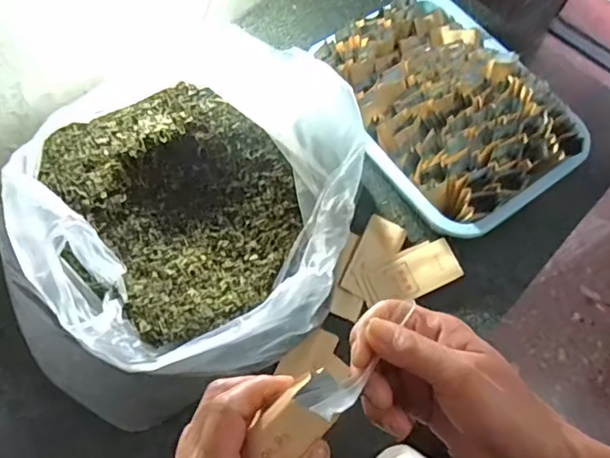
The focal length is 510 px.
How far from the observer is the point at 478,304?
0.67m

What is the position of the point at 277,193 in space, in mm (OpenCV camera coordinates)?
(-31, -40, 578)

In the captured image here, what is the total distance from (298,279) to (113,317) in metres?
0.17

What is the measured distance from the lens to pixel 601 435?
1.31m

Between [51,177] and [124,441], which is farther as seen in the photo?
[124,441]

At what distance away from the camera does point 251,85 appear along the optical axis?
22.72 inches

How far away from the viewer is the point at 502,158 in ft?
2.12

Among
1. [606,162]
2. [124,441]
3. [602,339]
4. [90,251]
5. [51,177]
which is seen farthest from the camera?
[602,339]

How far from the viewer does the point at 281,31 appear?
834 millimetres

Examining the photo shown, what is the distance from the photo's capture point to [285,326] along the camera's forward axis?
0.49 m

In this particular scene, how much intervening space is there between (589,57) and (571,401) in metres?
1.22

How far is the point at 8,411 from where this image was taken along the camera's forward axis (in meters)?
0.61

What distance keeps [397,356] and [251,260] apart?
0.30m

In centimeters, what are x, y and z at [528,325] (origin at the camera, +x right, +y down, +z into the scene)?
(62.1, 26.7, 141.9)

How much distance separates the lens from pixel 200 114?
59.2cm

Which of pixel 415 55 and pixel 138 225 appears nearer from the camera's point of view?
pixel 138 225

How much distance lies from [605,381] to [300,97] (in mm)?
1298

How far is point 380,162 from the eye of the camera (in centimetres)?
63.8

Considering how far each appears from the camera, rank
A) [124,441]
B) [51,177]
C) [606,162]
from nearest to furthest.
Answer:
[51,177] → [124,441] → [606,162]

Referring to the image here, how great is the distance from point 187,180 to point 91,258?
0.531 feet

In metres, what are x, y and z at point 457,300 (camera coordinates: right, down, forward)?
(0.198, 0.093, 0.665)

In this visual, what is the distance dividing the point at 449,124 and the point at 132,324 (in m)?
0.45
